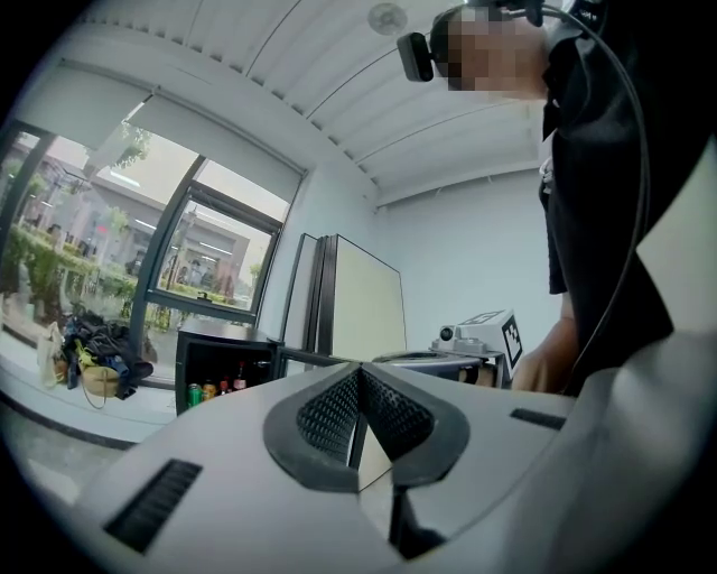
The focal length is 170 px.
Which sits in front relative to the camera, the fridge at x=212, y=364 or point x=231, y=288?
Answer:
The fridge at x=212, y=364 is the nearer one.
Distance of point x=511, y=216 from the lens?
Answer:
Its depth is about 119.3 centimetres.
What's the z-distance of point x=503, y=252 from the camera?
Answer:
It's 120.2 centimetres away.
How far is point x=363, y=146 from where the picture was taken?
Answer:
It's 152.5 centimetres away.
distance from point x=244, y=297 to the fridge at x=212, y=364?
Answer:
Around 80.6 centimetres, point to point.
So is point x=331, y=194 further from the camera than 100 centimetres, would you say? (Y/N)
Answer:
Y
